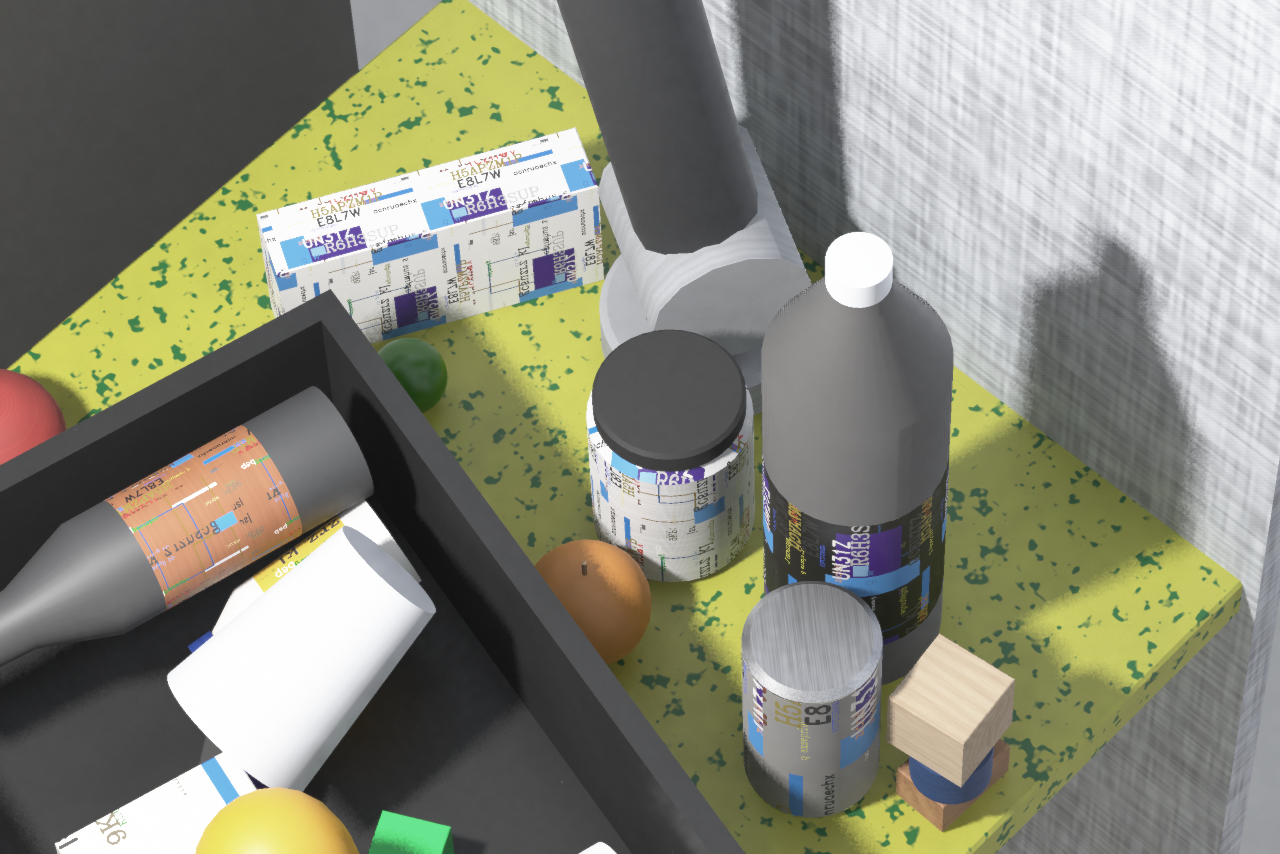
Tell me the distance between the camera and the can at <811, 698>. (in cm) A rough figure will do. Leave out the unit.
233
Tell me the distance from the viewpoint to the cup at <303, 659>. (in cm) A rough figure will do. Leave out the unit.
233
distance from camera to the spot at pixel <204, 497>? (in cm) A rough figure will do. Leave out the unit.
237
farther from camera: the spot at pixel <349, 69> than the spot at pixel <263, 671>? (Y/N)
Y.
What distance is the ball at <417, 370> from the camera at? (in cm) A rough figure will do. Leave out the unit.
253
